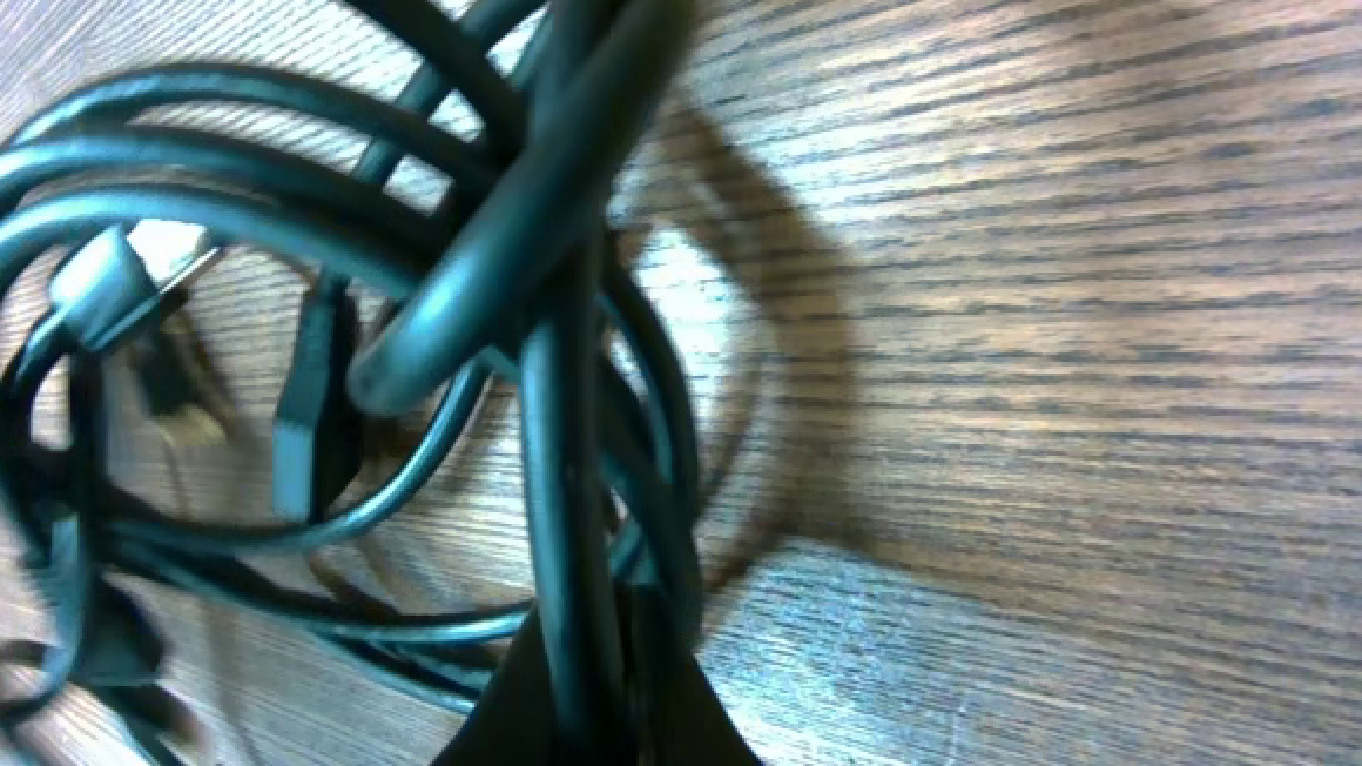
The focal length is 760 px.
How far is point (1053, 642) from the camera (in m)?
0.088
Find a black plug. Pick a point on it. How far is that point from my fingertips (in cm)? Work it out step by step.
Where the fingertips would meet: pixel (601, 621), depth: about 9.5 cm
Black plug: pixel (315, 435), depth: about 14.2 cm
Ahead = object depth - fingertip depth = 14.2 - 9.5 = 4.7 cm
Right of the fingertips: about -5.3 cm
Down from the fingertips: about -1.7 cm
Total distance = sqrt(ahead^2 + right^2 + down^2) = sqrt(4.7^2 + (-5.3)^2 + (-1.7)^2) = 7.3 cm
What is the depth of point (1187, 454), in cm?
7.7
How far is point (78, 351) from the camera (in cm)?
15.1
